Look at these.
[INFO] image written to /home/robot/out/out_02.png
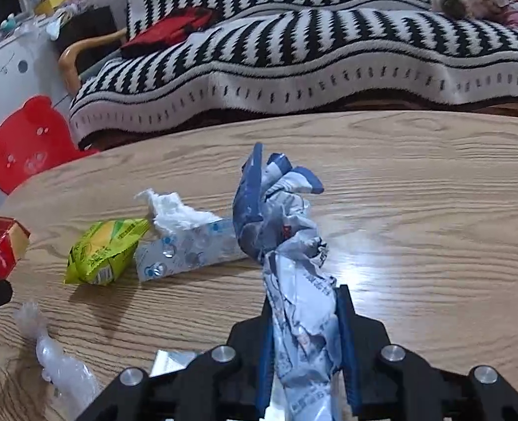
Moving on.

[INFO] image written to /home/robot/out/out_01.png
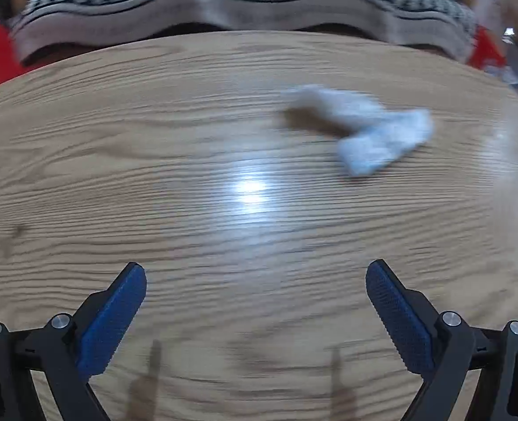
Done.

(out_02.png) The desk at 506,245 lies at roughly 18.1 cm from the camera.
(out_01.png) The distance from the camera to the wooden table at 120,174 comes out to 20.0 cm.
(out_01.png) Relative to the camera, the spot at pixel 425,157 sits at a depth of 23.5 cm.
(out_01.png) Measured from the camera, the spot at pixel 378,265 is 10.7 cm away.
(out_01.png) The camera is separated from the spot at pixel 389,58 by 32.7 cm.
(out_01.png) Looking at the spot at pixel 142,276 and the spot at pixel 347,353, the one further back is the spot at pixel 347,353.
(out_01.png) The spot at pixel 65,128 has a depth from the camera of 22.1 cm.
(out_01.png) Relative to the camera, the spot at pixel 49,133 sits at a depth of 21.7 cm.
